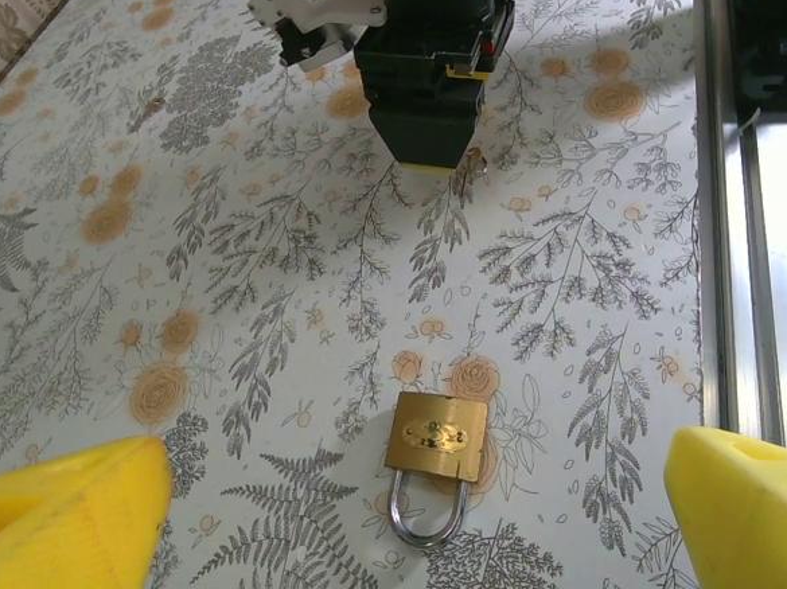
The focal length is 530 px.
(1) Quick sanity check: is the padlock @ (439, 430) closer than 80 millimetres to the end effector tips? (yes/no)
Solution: no
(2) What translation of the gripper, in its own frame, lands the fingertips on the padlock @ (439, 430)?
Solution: right by 14 millimetres, down by 114 millimetres and forward by 128 millimetres
